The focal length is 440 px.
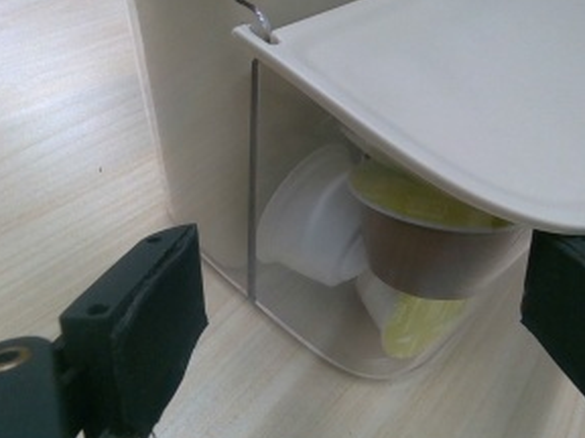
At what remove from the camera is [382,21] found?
0.107 meters

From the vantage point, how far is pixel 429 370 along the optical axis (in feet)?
0.594

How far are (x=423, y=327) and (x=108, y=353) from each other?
0.132 metres

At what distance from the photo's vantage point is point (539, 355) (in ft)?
0.624

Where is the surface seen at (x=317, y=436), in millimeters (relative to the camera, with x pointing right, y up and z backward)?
(9, -80, -160)

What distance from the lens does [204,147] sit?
0.473ft

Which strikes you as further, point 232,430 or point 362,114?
point 232,430

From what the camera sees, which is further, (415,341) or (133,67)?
(133,67)

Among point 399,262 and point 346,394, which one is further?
point 346,394

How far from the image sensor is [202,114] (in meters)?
0.134

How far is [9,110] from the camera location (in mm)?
257

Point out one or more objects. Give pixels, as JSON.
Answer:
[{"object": "half-raised lid", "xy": [500, 90]}]

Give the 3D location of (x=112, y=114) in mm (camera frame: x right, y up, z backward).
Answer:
(-104, 61, -265)

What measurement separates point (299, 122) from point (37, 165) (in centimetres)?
16.9

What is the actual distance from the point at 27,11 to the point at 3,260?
0.738ft

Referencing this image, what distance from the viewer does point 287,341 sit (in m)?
0.184

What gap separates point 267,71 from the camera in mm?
105
